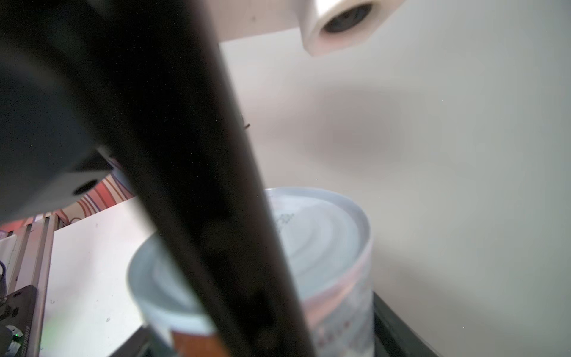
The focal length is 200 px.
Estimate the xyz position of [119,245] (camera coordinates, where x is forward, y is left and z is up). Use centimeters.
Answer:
(38.8, 29.9, -12.3)

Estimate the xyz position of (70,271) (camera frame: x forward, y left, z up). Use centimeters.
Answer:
(34.9, 35.5, -15.4)

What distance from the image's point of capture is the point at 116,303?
30.0 centimetres

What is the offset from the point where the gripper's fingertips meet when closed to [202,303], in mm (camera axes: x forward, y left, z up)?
(-43, 17, 20)

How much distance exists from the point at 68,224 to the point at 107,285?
292 mm

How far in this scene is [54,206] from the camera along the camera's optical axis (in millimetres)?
65

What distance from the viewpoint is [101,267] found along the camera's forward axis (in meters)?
0.352

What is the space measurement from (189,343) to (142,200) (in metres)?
0.044

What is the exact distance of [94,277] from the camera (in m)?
0.336

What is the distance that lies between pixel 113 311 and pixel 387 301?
37.7 cm

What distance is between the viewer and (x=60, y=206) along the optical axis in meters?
0.068

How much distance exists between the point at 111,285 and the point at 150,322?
35.9 centimetres

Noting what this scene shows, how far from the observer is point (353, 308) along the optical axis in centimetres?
6.6

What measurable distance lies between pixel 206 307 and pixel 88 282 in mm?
422

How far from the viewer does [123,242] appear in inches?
15.44

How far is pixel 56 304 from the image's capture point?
0.997ft

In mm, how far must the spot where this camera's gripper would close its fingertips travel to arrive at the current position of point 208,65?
91

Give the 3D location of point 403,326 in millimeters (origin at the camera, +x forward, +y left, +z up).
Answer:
(65, -42, -45)

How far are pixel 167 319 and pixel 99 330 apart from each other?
0.331 m

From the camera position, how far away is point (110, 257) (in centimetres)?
36.6
